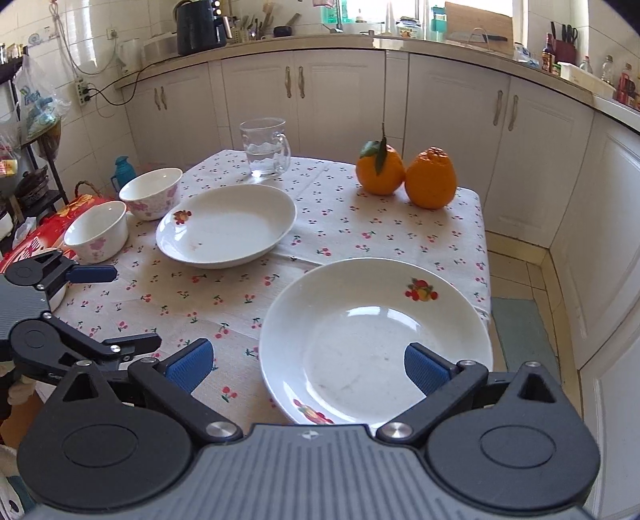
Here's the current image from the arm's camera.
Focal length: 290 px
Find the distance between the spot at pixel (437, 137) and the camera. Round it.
38 inches
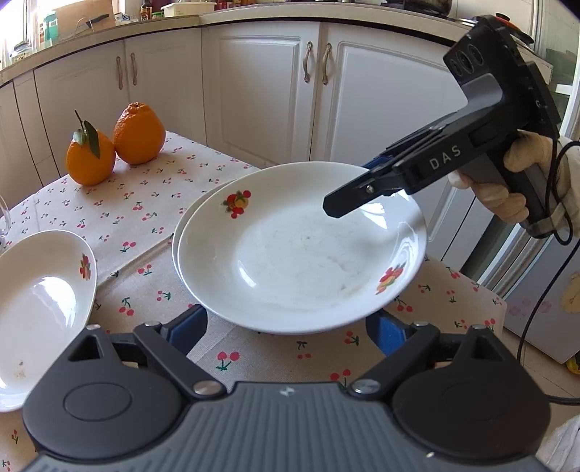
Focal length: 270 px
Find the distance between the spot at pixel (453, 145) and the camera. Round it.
5 inches
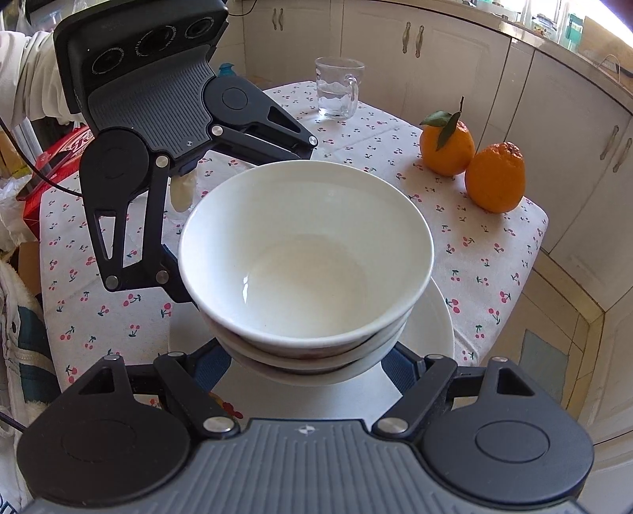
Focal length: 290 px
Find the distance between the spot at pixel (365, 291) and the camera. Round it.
5 inches
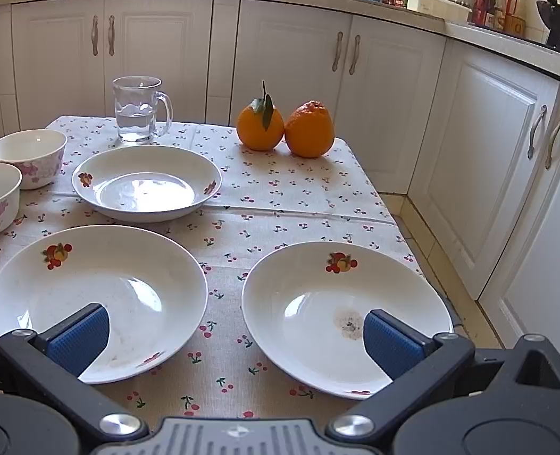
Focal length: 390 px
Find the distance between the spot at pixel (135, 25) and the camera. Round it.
45 inches
